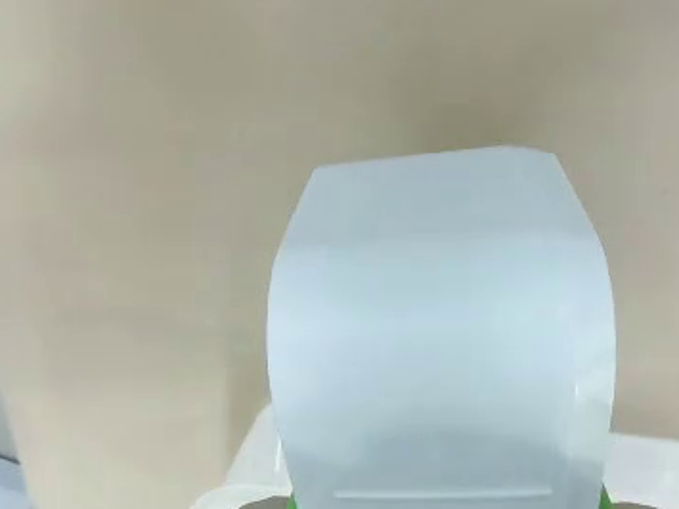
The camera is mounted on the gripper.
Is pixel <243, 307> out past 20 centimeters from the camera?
yes

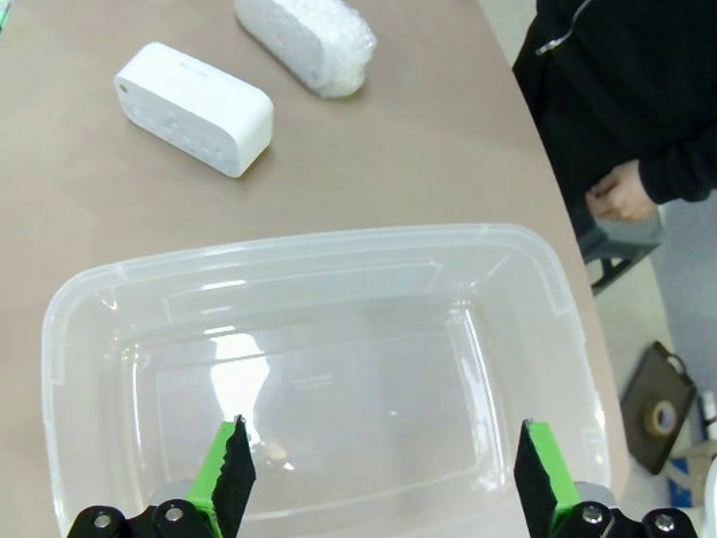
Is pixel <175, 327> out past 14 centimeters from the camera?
yes

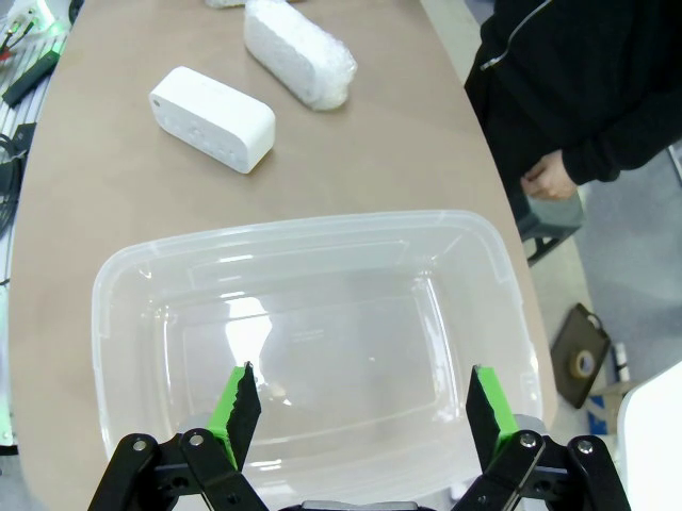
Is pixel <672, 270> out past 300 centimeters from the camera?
no

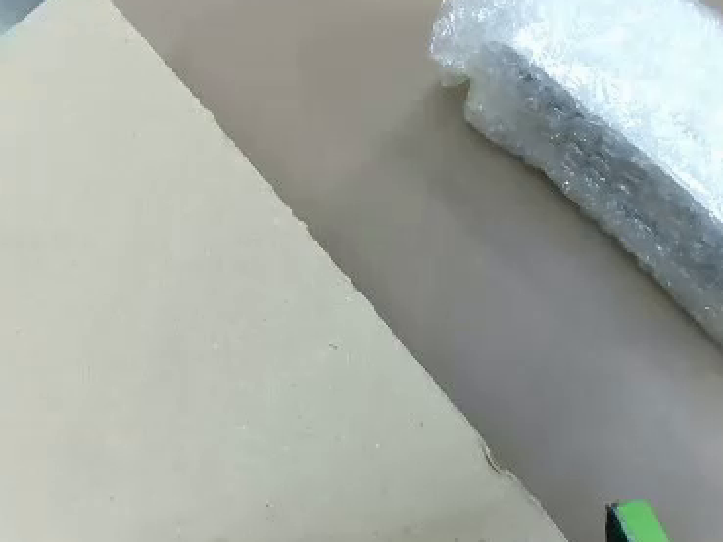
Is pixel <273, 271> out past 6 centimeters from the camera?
yes

